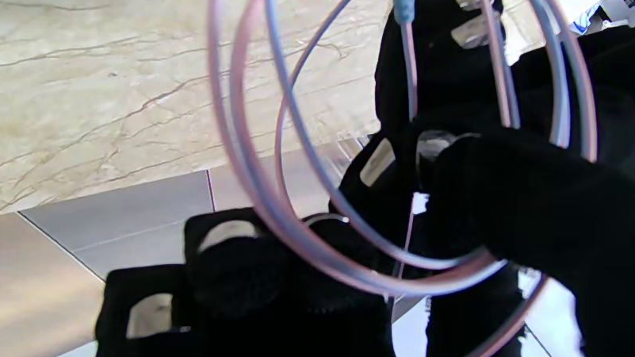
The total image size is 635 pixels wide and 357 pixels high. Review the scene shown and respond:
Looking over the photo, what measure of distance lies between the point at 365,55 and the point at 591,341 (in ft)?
1.417

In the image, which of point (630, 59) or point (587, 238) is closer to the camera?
point (587, 238)

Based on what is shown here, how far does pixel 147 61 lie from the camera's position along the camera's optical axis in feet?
1.002

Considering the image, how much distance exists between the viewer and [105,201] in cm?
47.9

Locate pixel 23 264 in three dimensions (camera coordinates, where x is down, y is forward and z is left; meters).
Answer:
(0.079, 0.412, 0.268)

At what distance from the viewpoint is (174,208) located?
1.739 ft

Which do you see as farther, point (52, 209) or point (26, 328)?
point (52, 209)

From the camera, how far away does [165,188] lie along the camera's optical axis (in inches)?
20.99

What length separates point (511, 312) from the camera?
0.105m

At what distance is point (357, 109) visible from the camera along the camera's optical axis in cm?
59.8

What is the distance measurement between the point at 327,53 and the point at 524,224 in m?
0.371

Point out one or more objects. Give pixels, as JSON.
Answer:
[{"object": "coil", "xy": [327, 251]}]

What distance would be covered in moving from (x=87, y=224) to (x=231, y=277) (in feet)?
1.425

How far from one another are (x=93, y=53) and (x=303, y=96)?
232mm

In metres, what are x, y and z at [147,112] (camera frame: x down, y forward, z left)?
(-0.052, 0.359, 0.135)

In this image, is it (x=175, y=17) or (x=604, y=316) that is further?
(x=175, y=17)

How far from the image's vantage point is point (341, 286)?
3.58 inches

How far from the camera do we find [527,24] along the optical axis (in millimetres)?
633
